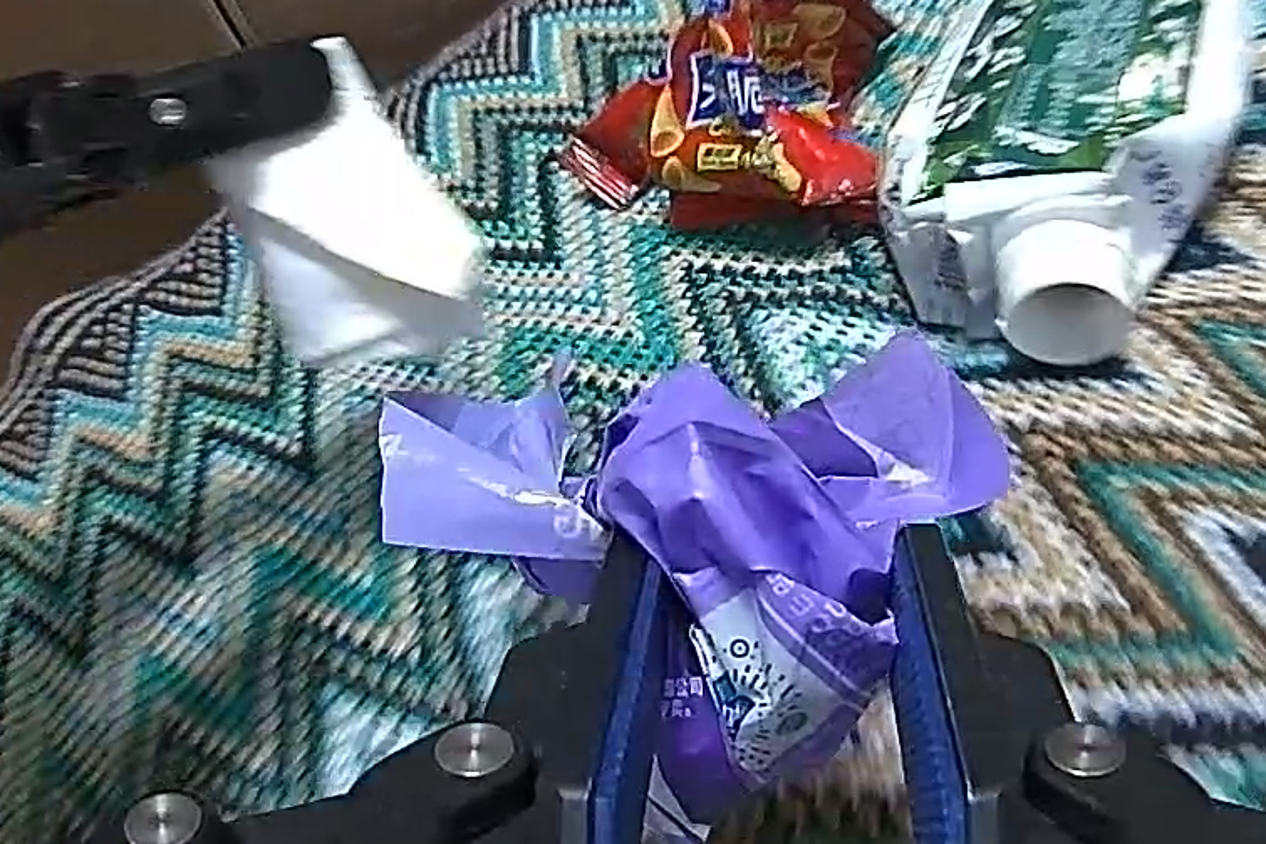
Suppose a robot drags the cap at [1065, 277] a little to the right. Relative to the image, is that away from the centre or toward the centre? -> away from the centre
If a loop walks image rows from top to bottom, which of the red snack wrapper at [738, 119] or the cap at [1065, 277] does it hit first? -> the red snack wrapper
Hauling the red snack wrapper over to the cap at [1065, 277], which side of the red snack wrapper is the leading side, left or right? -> right
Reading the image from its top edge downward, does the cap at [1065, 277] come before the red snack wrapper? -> no
